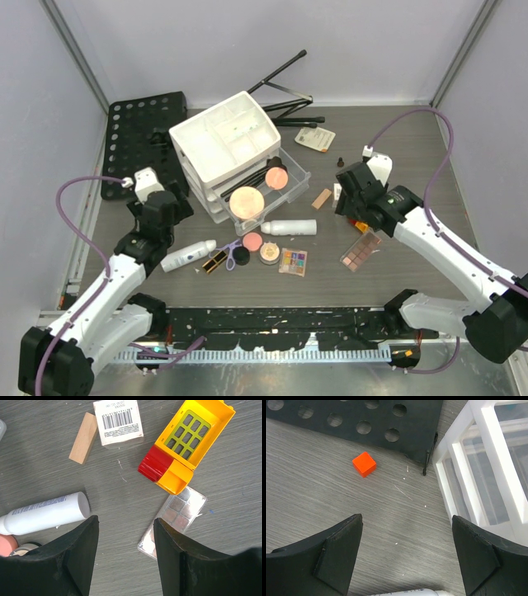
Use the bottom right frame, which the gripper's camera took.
Operator: Could you tell me how far to the left or right the small orange cube at [364, 463] is from the fingers?
(A) 6.3 centimeters left
(B) 6.3 centimeters right
Robot: A
Operator: Tell me how much farther the gripper must advance to line up with the small orange cube at [364, 463].
(A) 11.9 centimeters
(B) 17.3 centimeters
Robot: A
